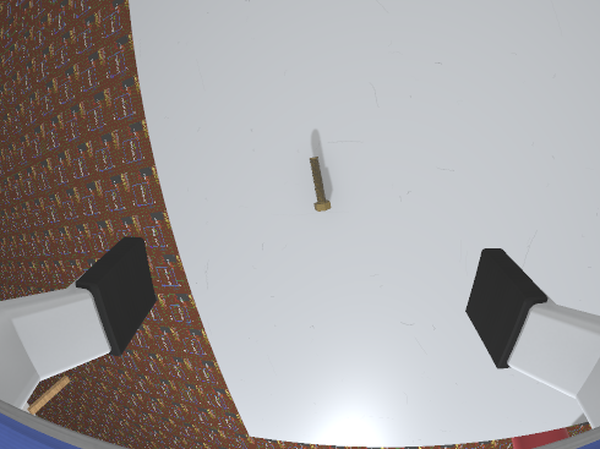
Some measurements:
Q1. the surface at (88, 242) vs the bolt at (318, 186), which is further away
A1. the surface at (88, 242)

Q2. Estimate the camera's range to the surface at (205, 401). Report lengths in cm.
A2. 175.6 centimetres

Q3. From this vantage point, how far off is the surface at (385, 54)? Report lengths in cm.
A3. 24.4 centimetres

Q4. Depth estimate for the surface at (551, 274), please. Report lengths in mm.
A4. 259 millimetres

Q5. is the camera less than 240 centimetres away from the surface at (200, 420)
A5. yep

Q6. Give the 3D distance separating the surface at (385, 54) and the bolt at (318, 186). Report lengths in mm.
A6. 122 millimetres

